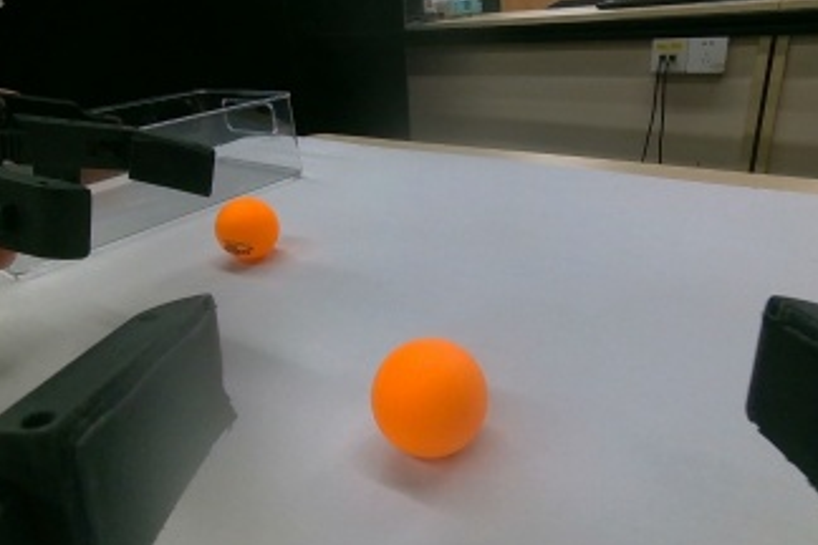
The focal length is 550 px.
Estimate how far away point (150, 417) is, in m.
0.069
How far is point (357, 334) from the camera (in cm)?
26.8
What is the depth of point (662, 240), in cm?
32.7
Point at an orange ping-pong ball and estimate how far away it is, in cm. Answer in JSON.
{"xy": [427, 387], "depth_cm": 17.0}
